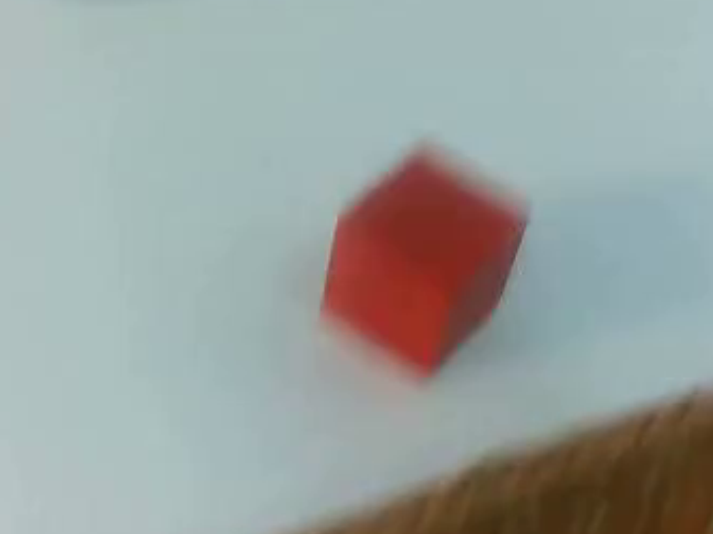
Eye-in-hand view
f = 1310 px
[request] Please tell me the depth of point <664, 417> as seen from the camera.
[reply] 38.4 centimeters.
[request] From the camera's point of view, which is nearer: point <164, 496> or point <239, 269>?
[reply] Point <164, 496>.
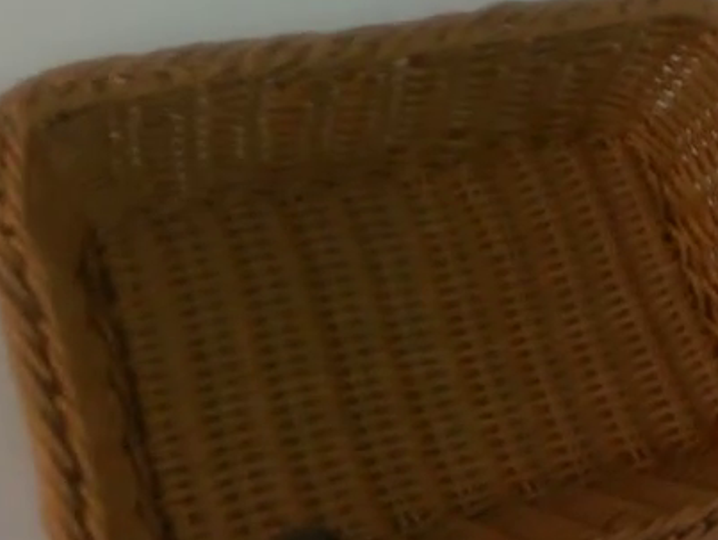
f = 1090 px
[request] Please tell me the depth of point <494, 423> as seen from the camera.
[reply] 39.1 centimeters.
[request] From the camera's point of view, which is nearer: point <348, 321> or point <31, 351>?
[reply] Point <31, 351>.
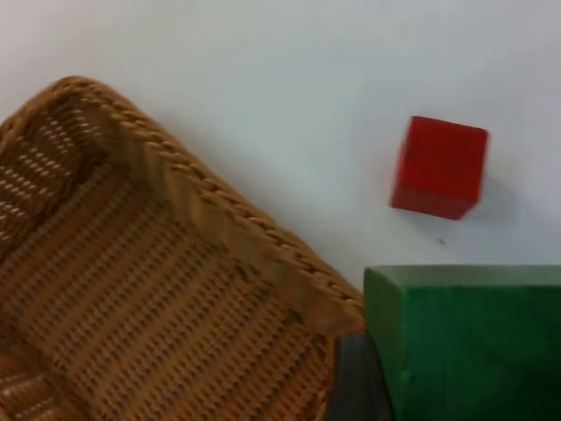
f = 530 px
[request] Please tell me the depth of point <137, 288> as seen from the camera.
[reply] 36.7 centimeters.
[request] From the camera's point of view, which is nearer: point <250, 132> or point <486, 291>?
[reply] Point <486, 291>.
